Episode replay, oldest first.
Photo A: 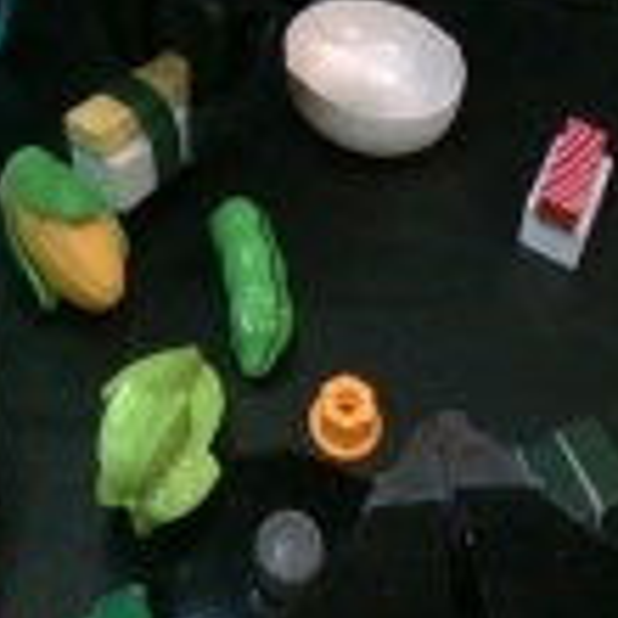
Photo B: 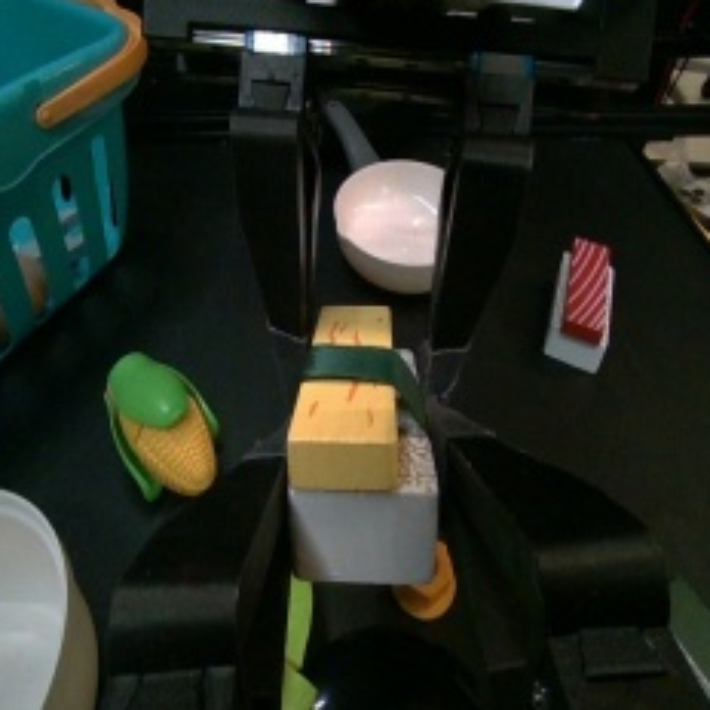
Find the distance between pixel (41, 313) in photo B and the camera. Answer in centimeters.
31.6 centimeters.
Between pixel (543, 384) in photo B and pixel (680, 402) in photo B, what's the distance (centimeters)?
8.9 centimeters.
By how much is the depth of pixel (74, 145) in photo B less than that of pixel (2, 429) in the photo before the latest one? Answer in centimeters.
11.2 centimeters.
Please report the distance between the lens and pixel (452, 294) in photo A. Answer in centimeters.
47.7 centimeters.
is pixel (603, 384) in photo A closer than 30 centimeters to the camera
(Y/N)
N.
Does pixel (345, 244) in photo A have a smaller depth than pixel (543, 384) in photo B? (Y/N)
N.
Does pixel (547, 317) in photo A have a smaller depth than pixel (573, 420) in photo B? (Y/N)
N.
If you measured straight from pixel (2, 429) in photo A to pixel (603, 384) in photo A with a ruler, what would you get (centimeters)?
28.8 centimeters.
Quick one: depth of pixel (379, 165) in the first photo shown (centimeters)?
54.2 centimeters.
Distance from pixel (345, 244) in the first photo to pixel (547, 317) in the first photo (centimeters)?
11.6 centimeters.
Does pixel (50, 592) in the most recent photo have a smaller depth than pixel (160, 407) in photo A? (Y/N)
Y.
